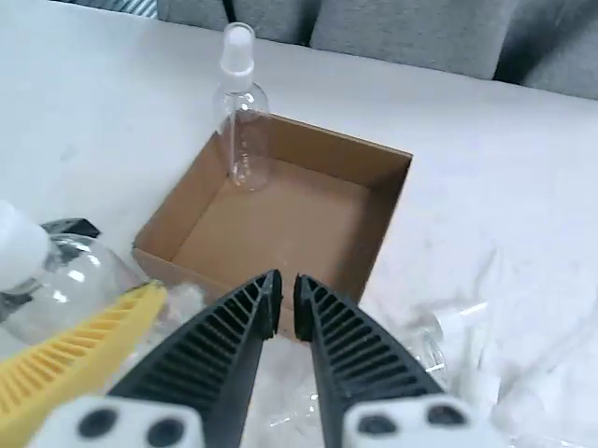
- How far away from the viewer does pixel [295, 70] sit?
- About 17.6 inches from the camera.
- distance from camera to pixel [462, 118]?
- Maybe 16.2 inches.
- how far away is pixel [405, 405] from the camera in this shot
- Depth: 3.1 inches.
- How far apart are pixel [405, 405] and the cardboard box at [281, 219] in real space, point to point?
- 10.9 inches
